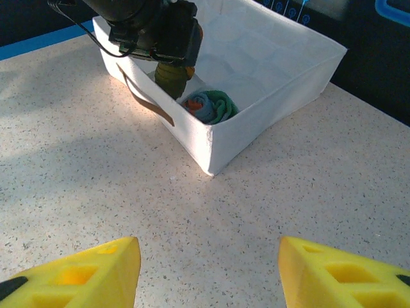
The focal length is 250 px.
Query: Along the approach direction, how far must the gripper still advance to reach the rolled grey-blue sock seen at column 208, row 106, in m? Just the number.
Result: 0.26
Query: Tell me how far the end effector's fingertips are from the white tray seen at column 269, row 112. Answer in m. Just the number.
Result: 0.32
